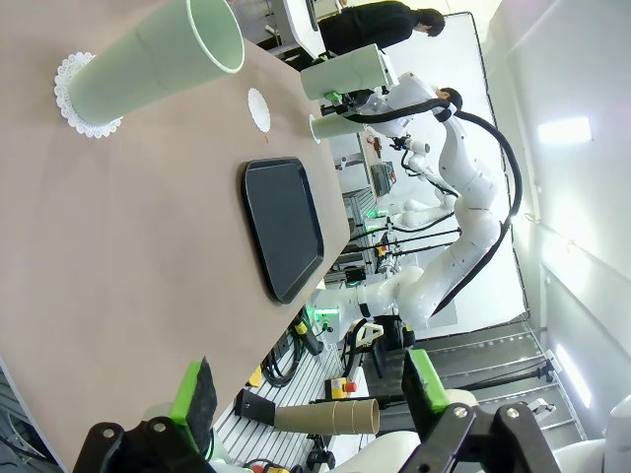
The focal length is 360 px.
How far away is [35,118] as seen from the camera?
225 millimetres

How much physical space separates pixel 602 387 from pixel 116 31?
384.7 centimetres

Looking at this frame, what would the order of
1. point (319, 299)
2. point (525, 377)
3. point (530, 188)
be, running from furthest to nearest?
point (530, 188), point (319, 299), point (525, 377)

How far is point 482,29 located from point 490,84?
68.5 cm

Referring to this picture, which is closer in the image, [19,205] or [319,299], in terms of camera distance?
[19,205]

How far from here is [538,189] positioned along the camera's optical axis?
3.509 metres

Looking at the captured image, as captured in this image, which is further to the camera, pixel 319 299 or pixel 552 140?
pixel 552 140

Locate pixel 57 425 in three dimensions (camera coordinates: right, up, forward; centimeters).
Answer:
(-20.3, -14.5, 20.1)

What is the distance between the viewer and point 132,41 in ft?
0.732

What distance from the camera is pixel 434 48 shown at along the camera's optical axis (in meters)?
3.256

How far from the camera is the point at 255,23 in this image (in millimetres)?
2663

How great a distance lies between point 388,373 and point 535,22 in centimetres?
449.2

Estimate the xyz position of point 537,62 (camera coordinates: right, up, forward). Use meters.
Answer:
(2.149, 1.718, 2.643)

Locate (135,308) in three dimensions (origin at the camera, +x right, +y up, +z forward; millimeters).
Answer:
(-177, -67, 319)

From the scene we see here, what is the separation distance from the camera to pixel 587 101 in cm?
204.5

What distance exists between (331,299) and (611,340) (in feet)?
9.050

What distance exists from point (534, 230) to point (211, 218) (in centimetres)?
440.1

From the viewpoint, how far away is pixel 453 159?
2.712ft

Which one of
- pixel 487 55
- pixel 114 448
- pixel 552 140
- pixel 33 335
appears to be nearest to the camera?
pixel 114 448

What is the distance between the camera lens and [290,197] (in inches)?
30.27

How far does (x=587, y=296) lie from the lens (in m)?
2.633

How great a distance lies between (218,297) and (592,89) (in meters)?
2.932

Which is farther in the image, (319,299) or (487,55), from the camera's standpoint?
(487,55)
